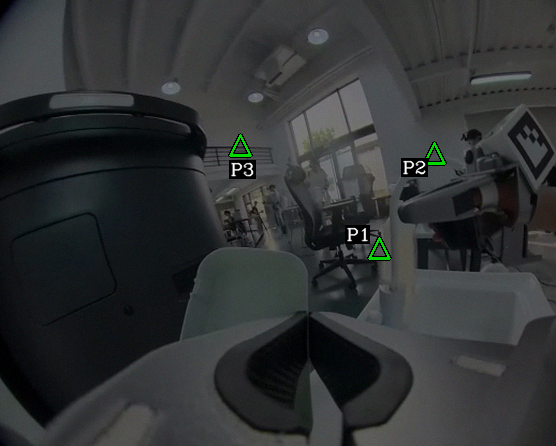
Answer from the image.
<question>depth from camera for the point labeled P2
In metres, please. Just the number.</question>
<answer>2.63</answer>
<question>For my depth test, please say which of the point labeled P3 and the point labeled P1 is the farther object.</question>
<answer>point labeled P3</answer>
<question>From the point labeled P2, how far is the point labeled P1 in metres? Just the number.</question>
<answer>3.11</answer>
